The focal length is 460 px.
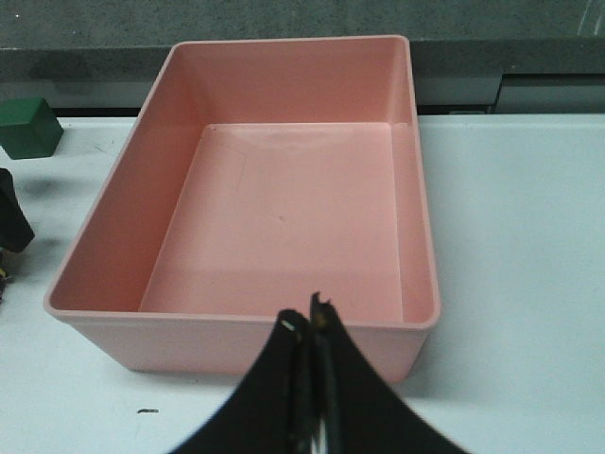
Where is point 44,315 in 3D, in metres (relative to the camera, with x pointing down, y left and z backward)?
(0.084, 0.216, -0.399)

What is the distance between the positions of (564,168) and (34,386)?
507 mm

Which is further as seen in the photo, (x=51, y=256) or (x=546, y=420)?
(x=51, y=256)

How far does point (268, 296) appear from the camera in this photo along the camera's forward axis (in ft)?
1.275

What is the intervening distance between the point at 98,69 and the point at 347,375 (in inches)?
21.18

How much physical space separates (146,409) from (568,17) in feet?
1.733

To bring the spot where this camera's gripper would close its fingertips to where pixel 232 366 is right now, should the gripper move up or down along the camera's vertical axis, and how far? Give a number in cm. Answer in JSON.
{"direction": "down", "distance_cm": 7.5}

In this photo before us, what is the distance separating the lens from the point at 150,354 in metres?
0.326

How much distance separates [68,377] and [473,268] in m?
0.336

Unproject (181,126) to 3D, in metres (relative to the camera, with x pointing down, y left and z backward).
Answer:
(-0.093, 0.122, -0.486)

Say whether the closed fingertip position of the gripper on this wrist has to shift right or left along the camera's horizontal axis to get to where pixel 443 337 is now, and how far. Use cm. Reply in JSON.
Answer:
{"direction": "right", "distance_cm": 10.7}

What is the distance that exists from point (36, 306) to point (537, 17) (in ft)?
1.807

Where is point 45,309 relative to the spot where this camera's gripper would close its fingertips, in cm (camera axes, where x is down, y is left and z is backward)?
(2.4, 15.5, -16.5)

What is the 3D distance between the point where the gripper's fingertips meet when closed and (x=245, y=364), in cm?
22.7

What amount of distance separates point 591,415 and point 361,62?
357 mm

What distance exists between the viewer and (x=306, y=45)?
46.8cm

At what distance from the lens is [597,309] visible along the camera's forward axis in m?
0.363

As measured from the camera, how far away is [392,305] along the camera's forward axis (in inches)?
14.77

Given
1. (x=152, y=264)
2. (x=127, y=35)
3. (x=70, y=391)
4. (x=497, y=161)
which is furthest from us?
(x=127, y=35)

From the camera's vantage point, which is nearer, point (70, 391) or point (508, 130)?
point (70, 391)

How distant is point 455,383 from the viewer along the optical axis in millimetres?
334

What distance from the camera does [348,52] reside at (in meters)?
0.469

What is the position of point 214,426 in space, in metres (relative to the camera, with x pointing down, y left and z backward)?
(0.031, 0.012, -0.069)

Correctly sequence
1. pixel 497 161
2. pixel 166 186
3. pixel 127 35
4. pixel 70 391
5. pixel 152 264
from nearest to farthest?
pixel 70 391 → pixel 152 264 → pixel 166 186 → pixel 497 161 → pixel 127 35

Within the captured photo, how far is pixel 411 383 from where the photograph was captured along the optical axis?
0.337 m

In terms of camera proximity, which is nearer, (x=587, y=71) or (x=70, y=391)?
(x=70, y=391)

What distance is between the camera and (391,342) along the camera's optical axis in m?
0.275
